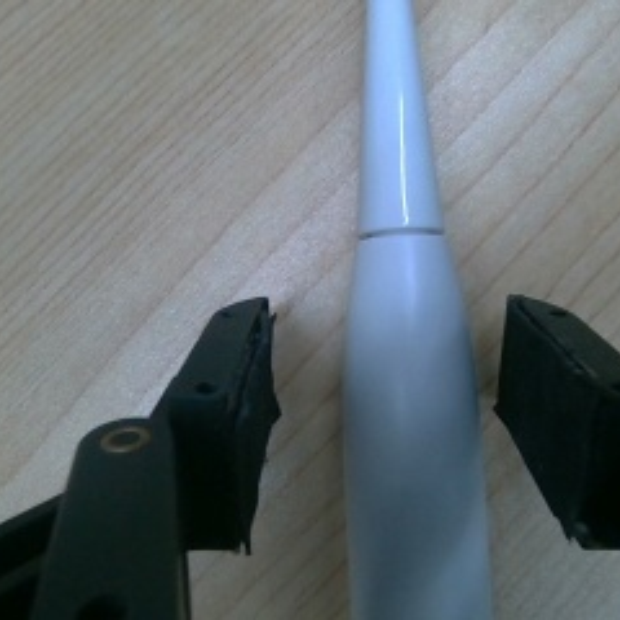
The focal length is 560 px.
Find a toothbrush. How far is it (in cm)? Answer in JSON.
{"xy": [406, 388], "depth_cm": 9.4}
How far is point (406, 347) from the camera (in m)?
0.09
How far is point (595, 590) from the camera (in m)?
0.11
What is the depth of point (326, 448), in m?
0.11
